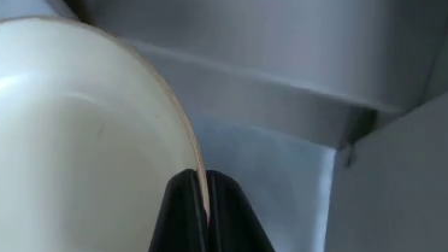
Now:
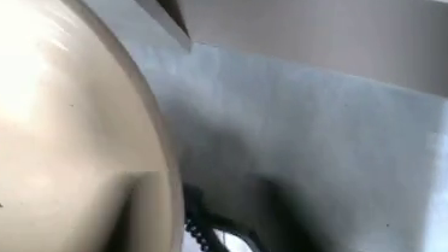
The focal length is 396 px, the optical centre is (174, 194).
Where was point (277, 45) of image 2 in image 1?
[202, 103]
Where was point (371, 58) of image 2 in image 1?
[263, 114]
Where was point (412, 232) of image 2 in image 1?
[305, 243]
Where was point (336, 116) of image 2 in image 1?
[249, 156]
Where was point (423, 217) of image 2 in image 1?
[312, 232]
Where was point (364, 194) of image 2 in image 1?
[270, 215]
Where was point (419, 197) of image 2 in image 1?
[308, 217]
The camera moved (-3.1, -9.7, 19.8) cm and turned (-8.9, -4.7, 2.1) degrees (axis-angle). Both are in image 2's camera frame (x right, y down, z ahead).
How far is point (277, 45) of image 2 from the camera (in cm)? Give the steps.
In image 1: (202, 103)
Lens distortion: small
Without the rotation = (202, 103) rotated by (8.9, 4.7, -2.1) degrees = (232, 32)
Disparity in x = 232 − 277 = -45 px
Pixels from centre = 232 − 174 = 58 px
Depth = (focal length × move right − pixels from centre × move ahead) ÷ disparity = (396 × (-3.1) − 58 × 19.8) ÷ (-45) = (-1227.6 − 1148.4) ÷ (-45) = -2376 ÷ (-45) = 52.8 cm
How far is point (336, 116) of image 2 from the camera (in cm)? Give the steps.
In image 1: (249, 156)
Lens distortion: small
Without the rotation = (249, 156) rotated by (8.9, 4.7, -2.1) degrees = (283, 88)
Disparity in x = 283 − 336 = -53 px
Pixels from centre = 283 − 174 = 109 px
Depth = (focal length × move right − pixels from centre × move ahead) ÷ disparity = (396 × (-3.1) − 109 × 19.8) ÷ (-53) = (-1227.6 − 2158.2) ÷ (-53) = -3385.8 ÷ (-53) = 63.9 cm
